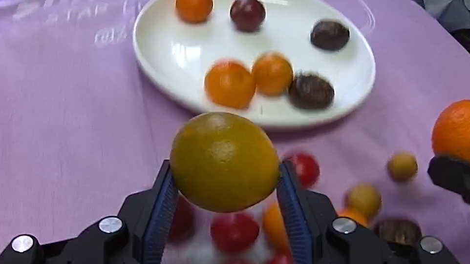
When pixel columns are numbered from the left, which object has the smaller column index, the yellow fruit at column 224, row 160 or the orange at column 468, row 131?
the yellow fruit
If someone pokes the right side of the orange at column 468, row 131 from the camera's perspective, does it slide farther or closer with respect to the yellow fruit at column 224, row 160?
closer
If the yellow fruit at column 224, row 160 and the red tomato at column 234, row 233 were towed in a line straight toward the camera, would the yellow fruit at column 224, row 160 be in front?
yes
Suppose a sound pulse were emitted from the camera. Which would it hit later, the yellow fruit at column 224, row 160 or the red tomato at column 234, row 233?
the red tomato
